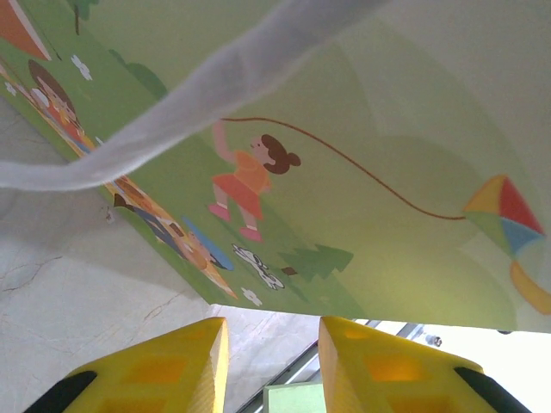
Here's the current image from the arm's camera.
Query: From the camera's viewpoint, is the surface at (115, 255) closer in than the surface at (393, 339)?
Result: no
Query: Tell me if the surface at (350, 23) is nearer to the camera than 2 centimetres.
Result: no
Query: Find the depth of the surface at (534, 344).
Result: about 42 centimetres
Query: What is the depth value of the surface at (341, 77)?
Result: about 5 centimetres
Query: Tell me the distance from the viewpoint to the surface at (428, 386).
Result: about 6 centimetres
